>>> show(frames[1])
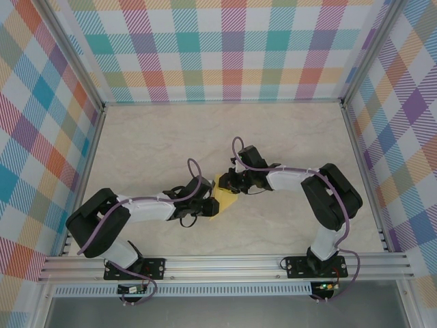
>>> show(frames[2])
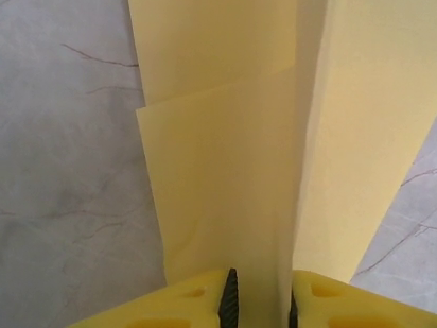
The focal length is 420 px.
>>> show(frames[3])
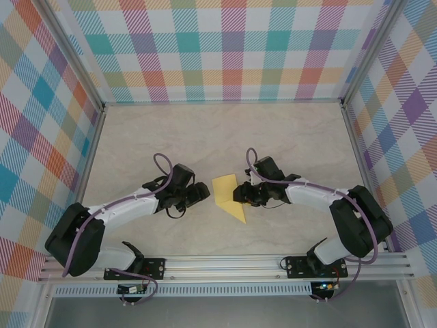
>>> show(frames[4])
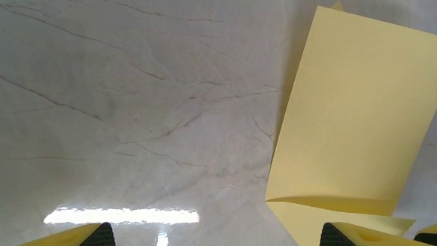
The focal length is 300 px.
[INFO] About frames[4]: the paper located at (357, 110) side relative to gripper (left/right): Right
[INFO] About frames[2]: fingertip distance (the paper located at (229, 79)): 5 cm
